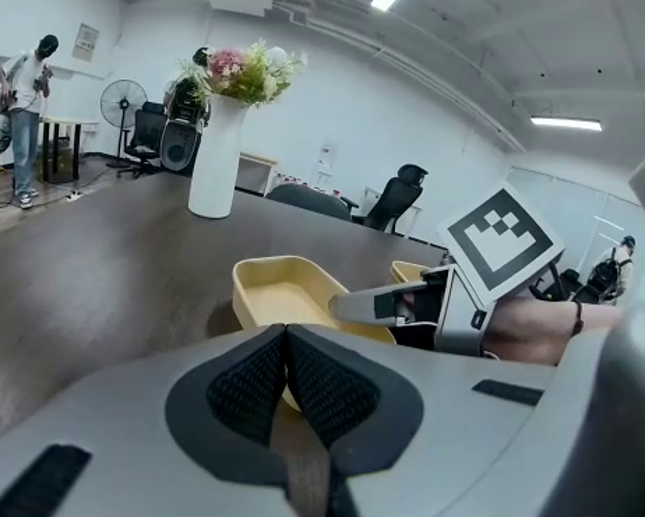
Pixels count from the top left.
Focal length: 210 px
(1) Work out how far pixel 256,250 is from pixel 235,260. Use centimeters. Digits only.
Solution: 5.3
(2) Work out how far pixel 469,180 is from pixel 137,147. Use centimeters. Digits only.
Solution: 569.8
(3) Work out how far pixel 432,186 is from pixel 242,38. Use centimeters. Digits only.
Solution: 395.6
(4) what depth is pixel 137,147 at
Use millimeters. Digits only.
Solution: 1883
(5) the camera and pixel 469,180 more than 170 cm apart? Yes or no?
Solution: yes
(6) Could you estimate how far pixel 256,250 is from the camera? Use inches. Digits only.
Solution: 13.2
